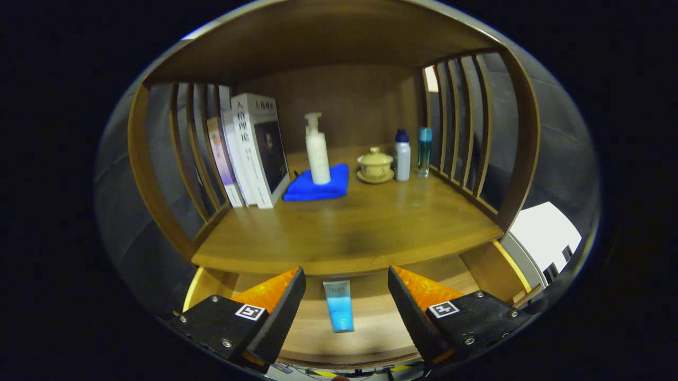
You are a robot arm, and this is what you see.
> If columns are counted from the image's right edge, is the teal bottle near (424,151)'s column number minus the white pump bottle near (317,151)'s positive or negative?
negative
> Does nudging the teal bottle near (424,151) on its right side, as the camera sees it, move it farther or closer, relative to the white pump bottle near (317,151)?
closer
